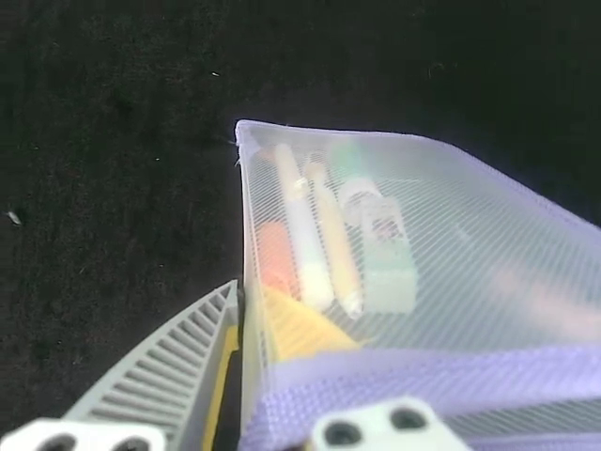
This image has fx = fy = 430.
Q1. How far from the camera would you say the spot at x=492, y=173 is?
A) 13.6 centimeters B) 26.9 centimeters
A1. B

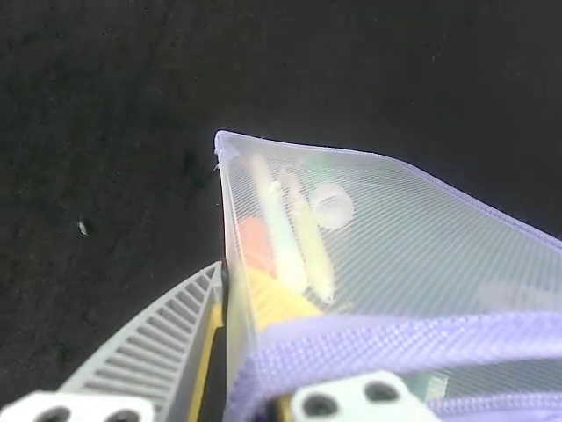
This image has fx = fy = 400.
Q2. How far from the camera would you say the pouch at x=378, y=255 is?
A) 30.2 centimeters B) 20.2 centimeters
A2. B

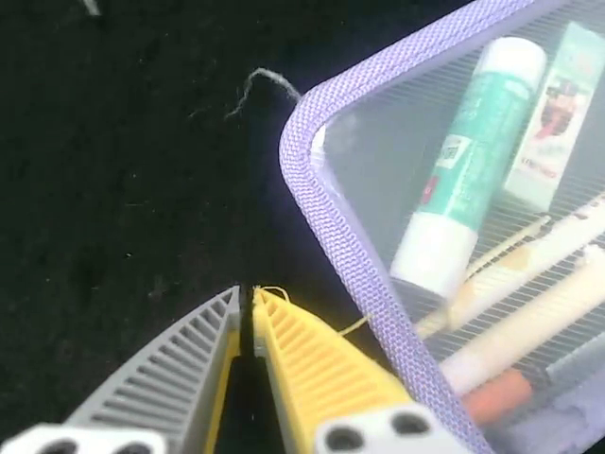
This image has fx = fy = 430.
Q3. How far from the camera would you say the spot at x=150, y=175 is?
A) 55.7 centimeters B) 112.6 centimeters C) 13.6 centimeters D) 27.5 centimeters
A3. C

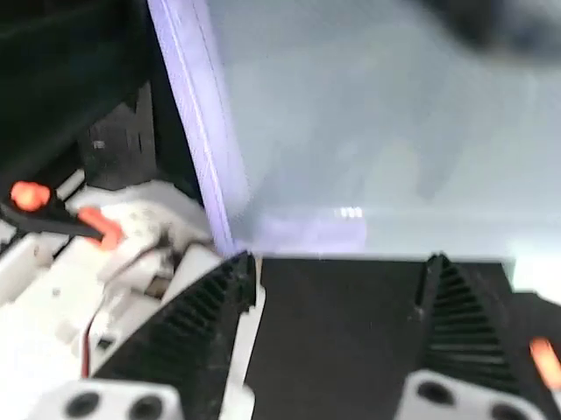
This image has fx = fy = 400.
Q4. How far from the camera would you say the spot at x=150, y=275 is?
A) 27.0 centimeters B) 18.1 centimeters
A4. B

